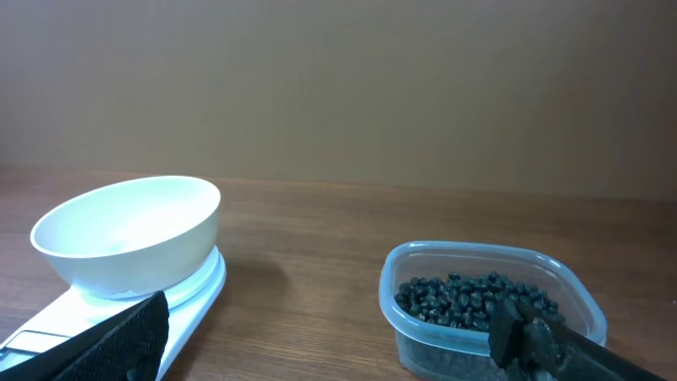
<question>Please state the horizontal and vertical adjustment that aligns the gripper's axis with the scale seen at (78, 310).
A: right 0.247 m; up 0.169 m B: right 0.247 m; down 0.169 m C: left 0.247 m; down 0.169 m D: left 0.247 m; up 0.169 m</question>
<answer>C: left 0.247 m; down 0.169 m</answer>
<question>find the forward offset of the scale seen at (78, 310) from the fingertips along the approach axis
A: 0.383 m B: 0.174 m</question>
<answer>B: 0.174 m</answer>
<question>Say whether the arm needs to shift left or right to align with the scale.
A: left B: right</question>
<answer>A: left</answer>
